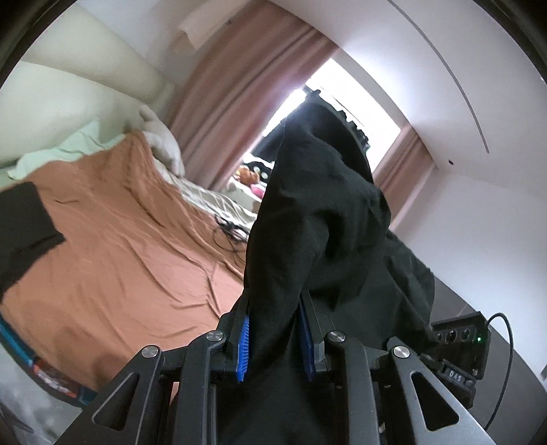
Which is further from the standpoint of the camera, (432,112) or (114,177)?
(432,112)

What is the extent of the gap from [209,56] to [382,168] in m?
1.934

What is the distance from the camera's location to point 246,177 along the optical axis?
2251 mm

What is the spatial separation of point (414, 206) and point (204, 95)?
2.452m

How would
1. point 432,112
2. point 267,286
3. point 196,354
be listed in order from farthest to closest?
point 432,112
point 267,286
point 196,354

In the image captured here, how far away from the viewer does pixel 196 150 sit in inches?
66.74

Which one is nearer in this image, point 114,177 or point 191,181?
point 114,177

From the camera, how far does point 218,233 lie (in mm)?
1135

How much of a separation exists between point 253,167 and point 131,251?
2.006 meters

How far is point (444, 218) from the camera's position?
1.724 metres

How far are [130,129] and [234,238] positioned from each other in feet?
3.676

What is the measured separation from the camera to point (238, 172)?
87.63 inches

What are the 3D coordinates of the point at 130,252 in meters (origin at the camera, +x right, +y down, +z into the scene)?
(-0.486, 0.093, 0.620)

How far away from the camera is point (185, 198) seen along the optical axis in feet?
3.771

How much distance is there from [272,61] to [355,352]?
2.041m

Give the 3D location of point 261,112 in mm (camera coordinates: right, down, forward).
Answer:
(-96, -933, 1666)

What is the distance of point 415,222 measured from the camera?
6.643 feet

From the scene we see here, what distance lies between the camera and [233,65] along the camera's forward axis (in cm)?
148.3

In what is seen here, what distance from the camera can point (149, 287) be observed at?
55.7 cm

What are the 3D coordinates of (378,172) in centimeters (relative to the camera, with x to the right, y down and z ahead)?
(103.7, -51.1, 193.7)

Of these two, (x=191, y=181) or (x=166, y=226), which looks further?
(x=191, y=181)

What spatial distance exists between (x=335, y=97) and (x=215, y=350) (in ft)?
8.971

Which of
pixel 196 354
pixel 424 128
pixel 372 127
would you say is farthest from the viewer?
pixel 372 127
